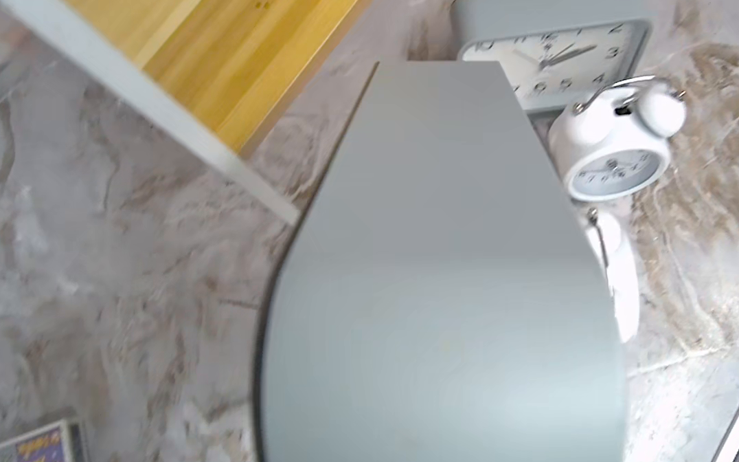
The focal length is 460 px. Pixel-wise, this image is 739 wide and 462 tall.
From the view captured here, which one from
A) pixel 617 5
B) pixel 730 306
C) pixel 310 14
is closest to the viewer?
pixel 310 14

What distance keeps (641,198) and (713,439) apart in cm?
18.7

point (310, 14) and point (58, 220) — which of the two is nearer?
point (310, 14)

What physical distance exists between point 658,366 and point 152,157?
0.476 metres

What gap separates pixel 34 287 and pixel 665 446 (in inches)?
21.36

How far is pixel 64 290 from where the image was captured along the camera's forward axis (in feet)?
1.498

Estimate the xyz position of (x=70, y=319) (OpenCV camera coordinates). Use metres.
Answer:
(-0.248, 0.072, 0.449)

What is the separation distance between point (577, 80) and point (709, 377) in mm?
250

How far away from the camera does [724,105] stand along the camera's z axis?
1.202ft

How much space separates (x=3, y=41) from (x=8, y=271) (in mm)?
226

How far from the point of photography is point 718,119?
1.196 feet

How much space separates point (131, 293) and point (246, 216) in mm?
114

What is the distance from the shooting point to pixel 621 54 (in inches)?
13.09

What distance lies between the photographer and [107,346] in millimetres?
434

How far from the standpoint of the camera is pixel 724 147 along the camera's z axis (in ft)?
1.174

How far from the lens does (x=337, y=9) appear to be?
0.276 meters

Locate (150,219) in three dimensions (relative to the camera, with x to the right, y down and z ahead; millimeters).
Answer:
(-188, -9, 457)

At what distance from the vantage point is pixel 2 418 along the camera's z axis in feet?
1.437

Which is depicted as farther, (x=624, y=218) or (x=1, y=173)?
(x=1, y=173)

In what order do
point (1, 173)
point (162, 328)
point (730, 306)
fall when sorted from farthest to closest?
1. point (1, 173)
2. point (162, 328)
3. point (730, 306)

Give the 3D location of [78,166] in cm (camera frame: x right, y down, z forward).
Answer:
(-26.1, -5.5, 48.7)

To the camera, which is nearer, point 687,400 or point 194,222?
point 687,400

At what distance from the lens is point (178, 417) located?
0.405 m
